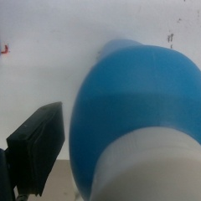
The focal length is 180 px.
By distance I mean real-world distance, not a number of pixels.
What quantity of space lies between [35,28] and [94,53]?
70mm

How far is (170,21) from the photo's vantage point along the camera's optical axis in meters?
0.196

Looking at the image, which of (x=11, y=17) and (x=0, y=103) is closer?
(x=11, y=17)

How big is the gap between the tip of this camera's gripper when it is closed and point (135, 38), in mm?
122

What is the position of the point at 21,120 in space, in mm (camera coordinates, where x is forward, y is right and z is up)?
(240, -102, -25)

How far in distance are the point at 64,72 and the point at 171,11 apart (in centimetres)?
13.8

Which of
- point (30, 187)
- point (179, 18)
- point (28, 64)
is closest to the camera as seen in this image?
point (30, 187)

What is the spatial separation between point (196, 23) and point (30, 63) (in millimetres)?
194

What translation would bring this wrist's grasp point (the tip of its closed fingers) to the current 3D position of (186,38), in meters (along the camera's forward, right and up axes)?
(0.088, 0.082, 0.078)

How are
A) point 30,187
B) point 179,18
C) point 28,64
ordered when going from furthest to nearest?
point 28,64, point 179,18, point 30,187

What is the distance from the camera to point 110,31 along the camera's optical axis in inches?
7.97

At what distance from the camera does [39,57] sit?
0.703 ft

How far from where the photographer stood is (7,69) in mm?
220

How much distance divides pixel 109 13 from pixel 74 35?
46 millimetres

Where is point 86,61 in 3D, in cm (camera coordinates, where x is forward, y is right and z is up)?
(21.4, -1.6, 4.6)

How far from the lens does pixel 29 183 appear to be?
7.1 cm

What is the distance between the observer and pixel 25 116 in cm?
23.8

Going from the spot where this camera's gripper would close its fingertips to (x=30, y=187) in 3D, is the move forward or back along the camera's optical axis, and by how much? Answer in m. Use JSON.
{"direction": "back", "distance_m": 0.041}

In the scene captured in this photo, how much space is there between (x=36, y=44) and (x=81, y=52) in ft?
0.170

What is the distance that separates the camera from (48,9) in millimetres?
198

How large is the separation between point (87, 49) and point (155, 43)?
0.255ft

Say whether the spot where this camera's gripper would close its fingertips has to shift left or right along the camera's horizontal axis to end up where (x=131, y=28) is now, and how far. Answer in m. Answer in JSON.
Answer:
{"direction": "right", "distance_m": 0.020}

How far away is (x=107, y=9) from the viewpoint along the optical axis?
0.642 feet

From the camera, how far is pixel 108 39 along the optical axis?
0.672 feet

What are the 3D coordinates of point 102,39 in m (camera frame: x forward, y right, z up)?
(0.205, 0.003, 0.069)

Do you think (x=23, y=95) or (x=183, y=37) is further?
(x=23, y=95)

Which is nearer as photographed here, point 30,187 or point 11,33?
point 30,187
